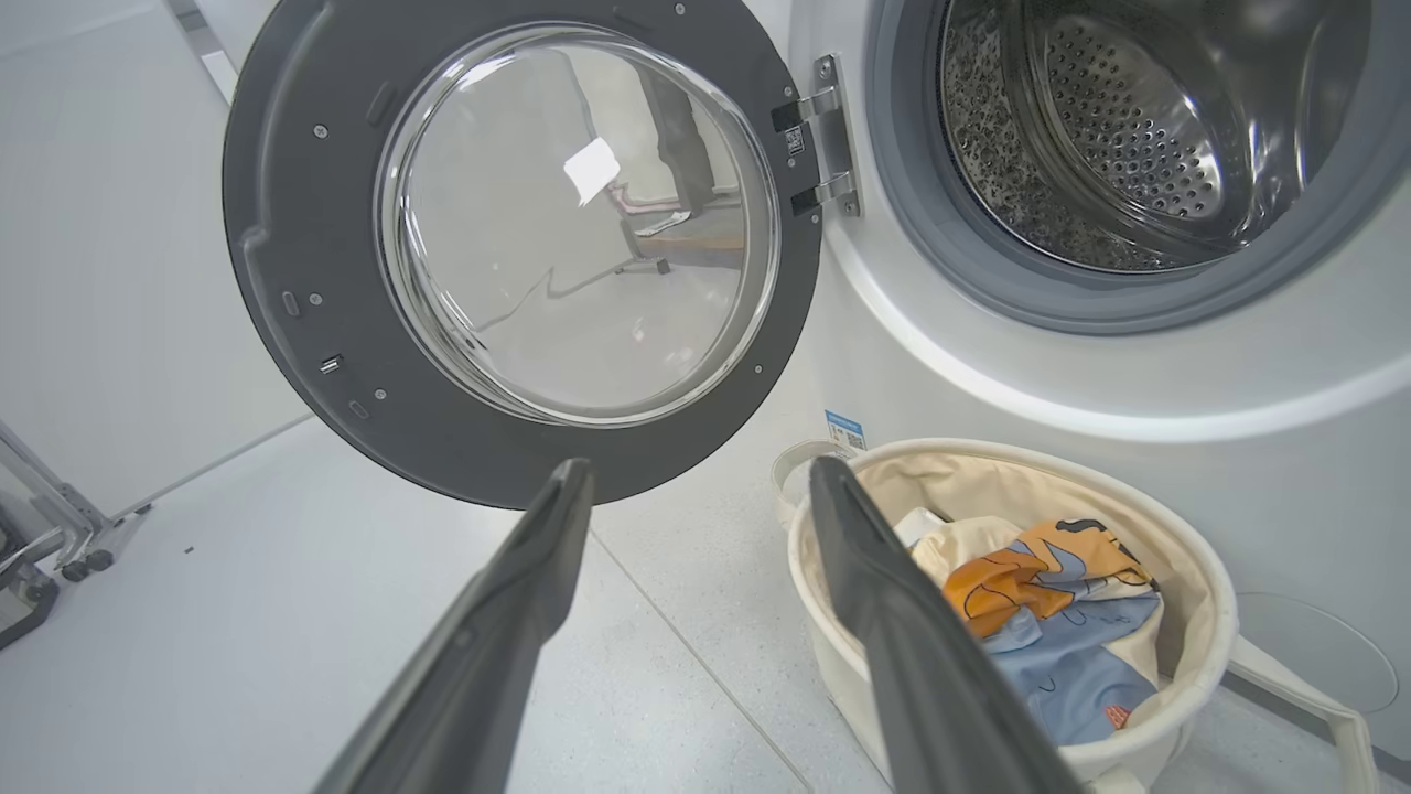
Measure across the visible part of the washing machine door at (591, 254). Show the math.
Actual size ≈ 47.2 cm
Opposite edges: (229, 254), (819, 254)
Size in pixels = 819 - 229 = 590 px
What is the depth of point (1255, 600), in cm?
38.4
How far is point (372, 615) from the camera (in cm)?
92.2
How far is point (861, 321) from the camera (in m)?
0.60
